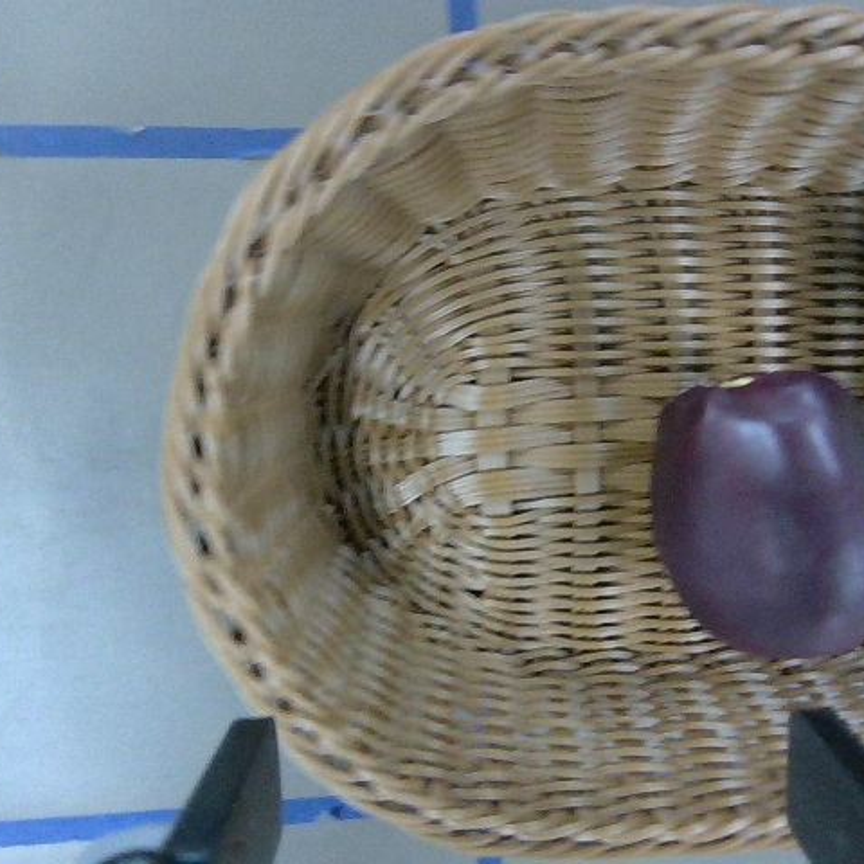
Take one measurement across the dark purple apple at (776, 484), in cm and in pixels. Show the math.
True span ≈ 8.4 cm
Opposite edges: (756, 377), (810, 656)
Apparent span = sqrt((810 - 756)^2 + (656 - 377)^2) = 284 px
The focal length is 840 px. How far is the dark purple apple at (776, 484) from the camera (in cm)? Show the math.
Distance from the camera = focal length * true span / apparent span = 840 * 8.4 / 284 = 24.8 cm
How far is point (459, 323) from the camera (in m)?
0.284
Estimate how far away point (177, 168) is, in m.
0.270
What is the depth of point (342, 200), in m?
0.223
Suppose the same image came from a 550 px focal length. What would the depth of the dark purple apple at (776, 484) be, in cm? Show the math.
Distance from the camera = focal length * true span / apparent span = 550 * 8.4 / 284 = 16.3 cm
